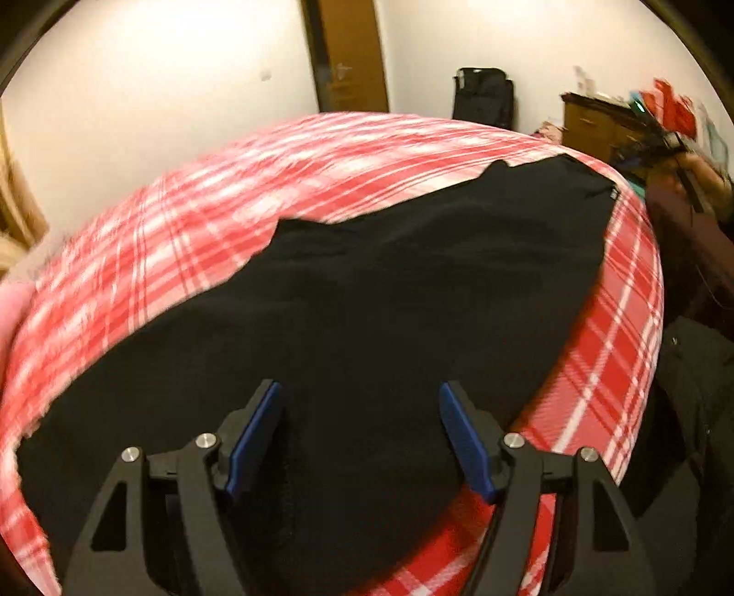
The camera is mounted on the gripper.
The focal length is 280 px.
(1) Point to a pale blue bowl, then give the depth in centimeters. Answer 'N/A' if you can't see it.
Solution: N/A
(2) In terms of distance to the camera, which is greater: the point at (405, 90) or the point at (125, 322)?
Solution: point at (405, 90)
